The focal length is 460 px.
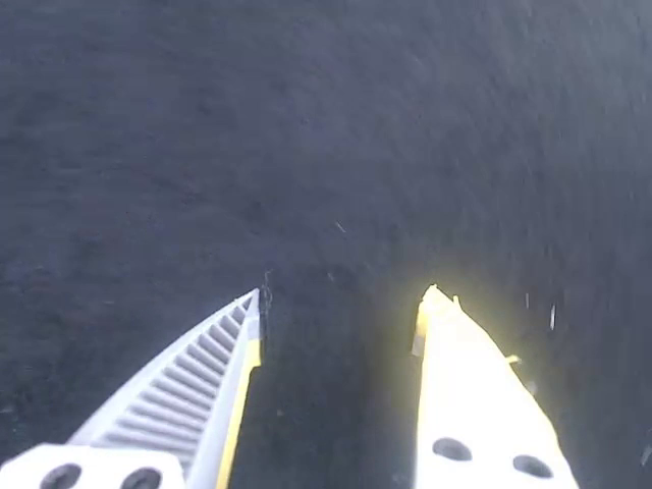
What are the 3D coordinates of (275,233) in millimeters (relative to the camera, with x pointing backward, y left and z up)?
(-164, 14, 2)

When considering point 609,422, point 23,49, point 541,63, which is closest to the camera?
point 23,49

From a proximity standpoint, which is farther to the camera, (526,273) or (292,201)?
(526,273)

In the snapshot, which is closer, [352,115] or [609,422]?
[352,115]

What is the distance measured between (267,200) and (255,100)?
0.112 ft

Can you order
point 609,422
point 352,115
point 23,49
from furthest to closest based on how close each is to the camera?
point 609,422 → point 352,115 → point 23,49

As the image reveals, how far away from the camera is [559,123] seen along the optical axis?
0.209 metres

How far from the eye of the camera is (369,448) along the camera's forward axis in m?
0.186

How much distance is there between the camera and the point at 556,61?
20.6 centimetres

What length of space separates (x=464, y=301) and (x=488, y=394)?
11.3 cm

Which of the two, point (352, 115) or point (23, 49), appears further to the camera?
point (352, 115)

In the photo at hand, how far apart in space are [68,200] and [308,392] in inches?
4.15

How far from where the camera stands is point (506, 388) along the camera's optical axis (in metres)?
0.090

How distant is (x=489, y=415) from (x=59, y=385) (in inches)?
4.99

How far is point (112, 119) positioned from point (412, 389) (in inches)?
5.89

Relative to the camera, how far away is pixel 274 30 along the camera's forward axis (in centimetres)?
15.8

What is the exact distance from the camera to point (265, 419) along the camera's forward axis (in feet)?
0.554

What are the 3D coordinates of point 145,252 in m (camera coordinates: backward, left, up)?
(-0.150, 0.055, -0.004)

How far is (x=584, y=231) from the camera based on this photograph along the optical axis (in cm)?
22.0

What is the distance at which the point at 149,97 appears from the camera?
0.146 m

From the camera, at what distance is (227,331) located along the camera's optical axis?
0.116m

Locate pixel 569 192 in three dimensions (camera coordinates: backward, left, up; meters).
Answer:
(-0.215, -0.118, 0.022)

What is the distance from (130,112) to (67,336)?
0.237ft
